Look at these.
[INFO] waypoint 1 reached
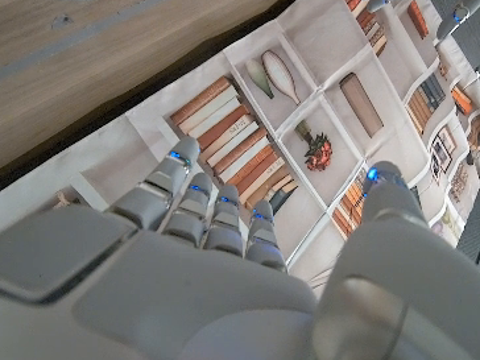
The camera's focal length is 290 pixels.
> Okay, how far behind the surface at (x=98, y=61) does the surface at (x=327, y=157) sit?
roughly 0.307 meters
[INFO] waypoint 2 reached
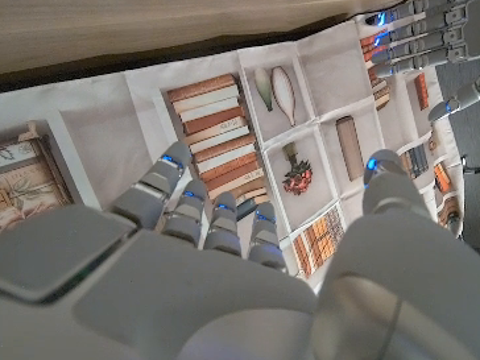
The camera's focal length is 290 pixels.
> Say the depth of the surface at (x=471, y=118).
roughly 1.737 meters
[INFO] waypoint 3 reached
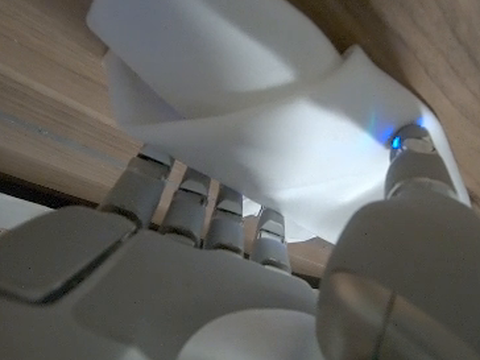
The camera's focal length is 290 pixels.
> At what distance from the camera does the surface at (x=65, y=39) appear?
roughly 0.162 meters
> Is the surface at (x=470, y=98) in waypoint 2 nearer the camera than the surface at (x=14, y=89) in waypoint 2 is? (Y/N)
Y
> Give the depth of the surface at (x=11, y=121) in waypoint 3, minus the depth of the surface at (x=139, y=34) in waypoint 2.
-0.175 meters
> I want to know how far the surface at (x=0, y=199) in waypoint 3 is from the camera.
roughly 0.423 meters
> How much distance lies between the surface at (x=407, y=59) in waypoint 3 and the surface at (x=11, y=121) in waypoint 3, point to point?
roughly 0.303 meters
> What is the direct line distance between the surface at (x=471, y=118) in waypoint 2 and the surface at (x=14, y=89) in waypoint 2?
roughly 2.267 meters
